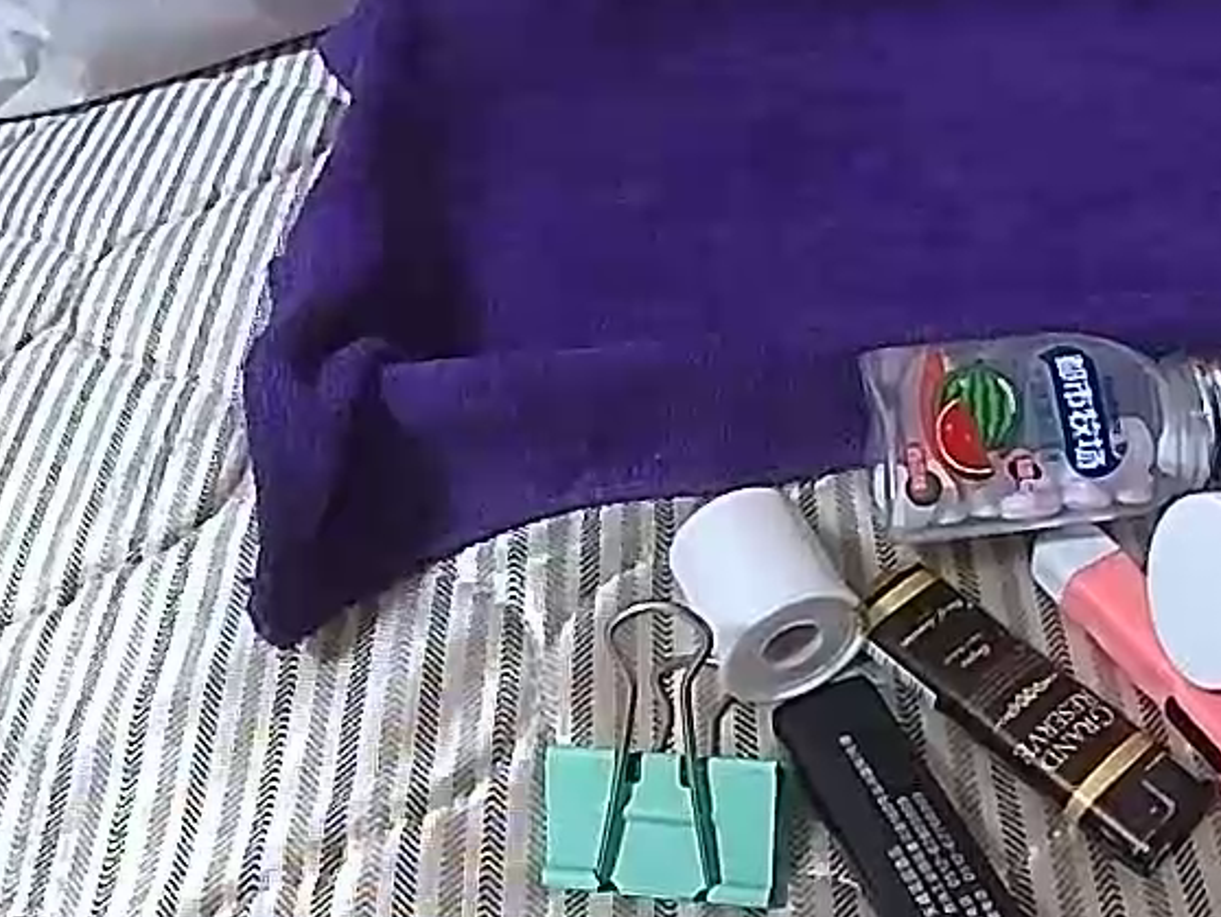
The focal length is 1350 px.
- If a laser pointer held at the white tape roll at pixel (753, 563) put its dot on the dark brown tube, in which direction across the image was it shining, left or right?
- Right
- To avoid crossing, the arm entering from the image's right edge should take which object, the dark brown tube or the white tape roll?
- The dark brown tube
